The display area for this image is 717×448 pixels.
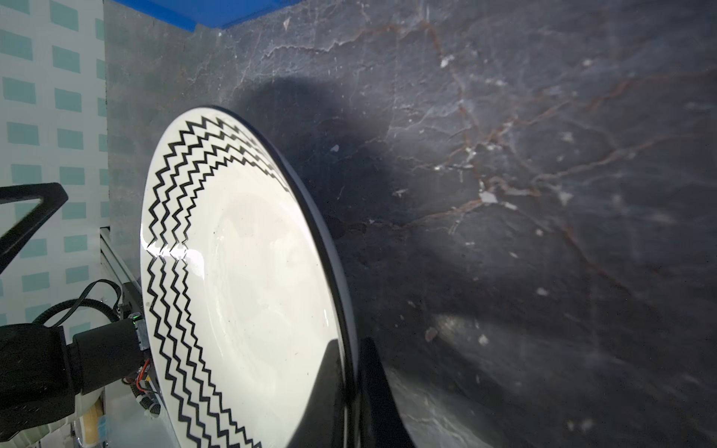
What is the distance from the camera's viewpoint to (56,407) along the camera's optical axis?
23.8cm

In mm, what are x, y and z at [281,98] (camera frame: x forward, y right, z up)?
(147, -41, 63)

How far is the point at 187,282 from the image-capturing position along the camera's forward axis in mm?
199

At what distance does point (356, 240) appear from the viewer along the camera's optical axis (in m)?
0.12

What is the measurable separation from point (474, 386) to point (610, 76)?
3.95 inches

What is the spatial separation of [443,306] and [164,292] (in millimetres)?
206

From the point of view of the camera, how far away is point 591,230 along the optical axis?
71 mm

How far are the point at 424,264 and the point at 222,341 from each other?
0.546 feet

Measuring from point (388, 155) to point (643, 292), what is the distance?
0.282ft

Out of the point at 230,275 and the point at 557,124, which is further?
the point at 230,275

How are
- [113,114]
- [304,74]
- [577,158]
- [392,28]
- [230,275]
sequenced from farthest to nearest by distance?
1. [113,114]
2. [230,275]
3. [304,74]
4. [392,28]
5. [577,158]

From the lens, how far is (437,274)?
0.322ft

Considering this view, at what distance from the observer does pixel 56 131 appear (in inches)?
16.72

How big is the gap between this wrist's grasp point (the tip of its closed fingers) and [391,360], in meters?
0.03

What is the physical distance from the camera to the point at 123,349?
28.6cm

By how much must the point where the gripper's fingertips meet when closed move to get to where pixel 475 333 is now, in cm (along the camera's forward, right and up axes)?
(-0.3, 4.6, 1.0)

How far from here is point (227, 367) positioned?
176 millimetres

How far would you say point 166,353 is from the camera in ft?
0.59

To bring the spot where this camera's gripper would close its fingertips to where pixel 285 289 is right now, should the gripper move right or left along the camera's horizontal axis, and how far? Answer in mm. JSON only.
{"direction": "left", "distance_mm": 36}

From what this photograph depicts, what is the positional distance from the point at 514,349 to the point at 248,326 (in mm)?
151

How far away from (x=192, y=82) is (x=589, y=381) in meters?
0.29

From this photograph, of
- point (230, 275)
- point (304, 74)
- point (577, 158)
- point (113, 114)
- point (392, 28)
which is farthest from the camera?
point (113, 114)

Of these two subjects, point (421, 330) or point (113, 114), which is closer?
point (421, 330)

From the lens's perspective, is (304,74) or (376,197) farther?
(304,74)

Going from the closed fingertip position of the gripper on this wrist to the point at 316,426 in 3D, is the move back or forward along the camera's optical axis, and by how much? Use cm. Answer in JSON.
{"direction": "back", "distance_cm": 3.3}

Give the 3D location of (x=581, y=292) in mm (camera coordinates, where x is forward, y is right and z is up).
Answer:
(73, 67, -21)

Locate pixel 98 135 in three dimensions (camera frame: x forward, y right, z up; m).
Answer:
(0.465, -0.471, 0.137)
